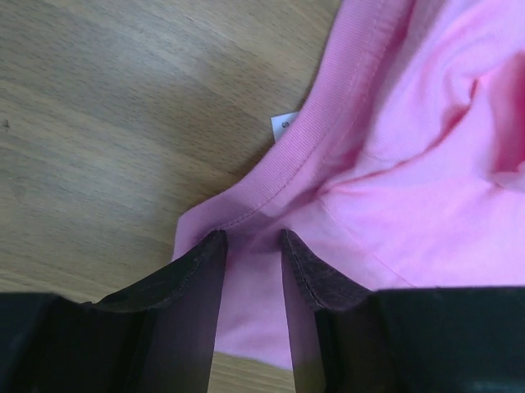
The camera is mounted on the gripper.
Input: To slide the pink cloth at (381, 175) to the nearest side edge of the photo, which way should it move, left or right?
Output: right
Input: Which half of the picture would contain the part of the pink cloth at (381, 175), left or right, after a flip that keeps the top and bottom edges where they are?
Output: left
